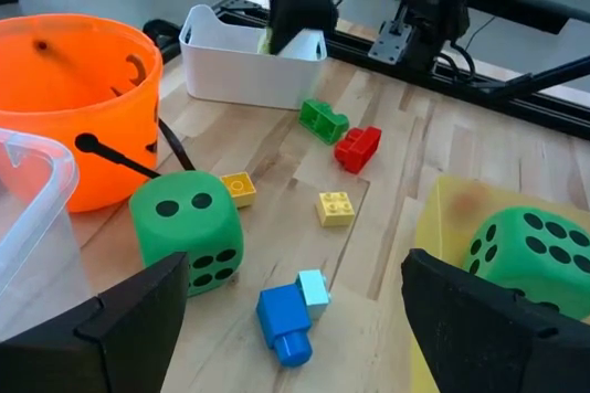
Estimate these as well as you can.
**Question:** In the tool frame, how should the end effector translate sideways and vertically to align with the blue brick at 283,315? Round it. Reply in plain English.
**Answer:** The in-plane displacement from the gripper axis to the blue brick at 283,315 amounts to 1 centimeter right and 12 centimeters down.

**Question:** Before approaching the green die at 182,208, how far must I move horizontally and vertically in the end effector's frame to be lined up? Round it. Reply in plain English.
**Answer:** To center the green die at 182,208 on the tool axis, the gripper moves 7 centimeters left and 4 centimeters down.

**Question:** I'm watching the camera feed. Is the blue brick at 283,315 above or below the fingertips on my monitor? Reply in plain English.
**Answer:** In the frame, the blue brick at 283,315 is below the fingertips.

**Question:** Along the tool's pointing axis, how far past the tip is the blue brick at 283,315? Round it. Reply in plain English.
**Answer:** The remaining forward travel before the fingers are even with the blue brick at 283,315 is 14 centimeters.

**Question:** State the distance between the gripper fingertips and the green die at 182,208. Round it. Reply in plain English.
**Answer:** From the end effector fingertips to the green die at 182,208 it is 18 centimeters.

